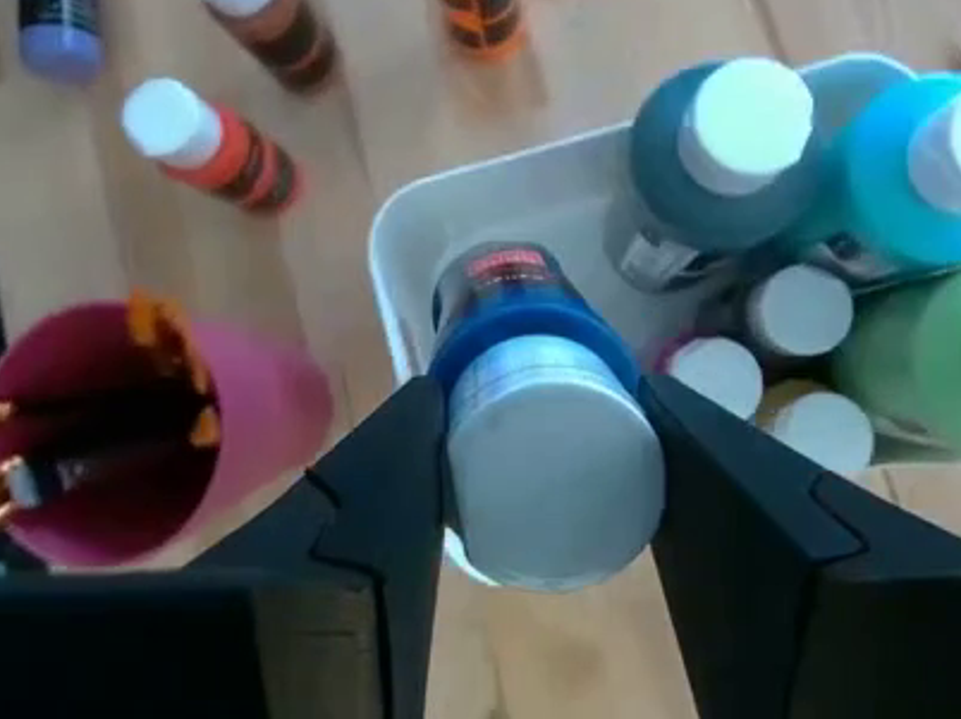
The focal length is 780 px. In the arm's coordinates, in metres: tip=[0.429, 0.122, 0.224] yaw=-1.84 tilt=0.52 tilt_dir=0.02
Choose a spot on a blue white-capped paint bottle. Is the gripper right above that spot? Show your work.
Blue white-capped paint bottle: at (503, 302)
Where the gripper would land: (560, 414)
Offset right in the picture ≈ -0.009 m
Offset up in the picture ≈ 0.016 m
Picture right, in the arm's axes = (cos(yaw), sin(yaw)) = (cos(-1.84), sin(-1.84)) = (-0.266, -0.964)
Picture up, in the arm's axes = (-sin(yaw), cos(yaw)) = (0.964, -0.266)
Move = offset right · picture right + offset up · picture up = -0.009 · (-0.266, -0.964) + 0.016 · (0.964, -0.266) = (0.018, 0.004) m
New position = tip + move = (0.429, 0.122) + (0.018, 0.004) = (0.447, 0.126) m
Distance to move = √(0.018² + 0.004²) = 0.018 m
Lined up (within 0.02 m)? 0.018 < 0.02, so yes
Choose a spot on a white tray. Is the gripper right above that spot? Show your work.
White tray: at (441, 218)
Where the gripper would land: (560, 414)
Offset right in the picture ≈ -0.059 m
Offset up in the picture ≈ 0.070 m
Picture right, in the arm's axes = (cos(yaw), sin(yaw)) = (cos(-1.84), sin(-1.84)) = (-0.266, -0.964)
Picture up, in the arm's axes = (-sin(yaw), cos(yaw)) = (0.964, -0.266)
Move = offset right · picture right + offset up · picture up = -0.059 · (-0.266, -0.964) + 0.070 · (0.964, -0.266) = (0.083, 0.038) m
New position = tip + move = (0.429, 0.122) + (0.083, 0.038) = (0.512, 0.160) m
Distance to move = √(0.083² + 0.038²) = 0.091 m
Lined up (within 0.02 m)? 0.091 ≥ 0.02, so no
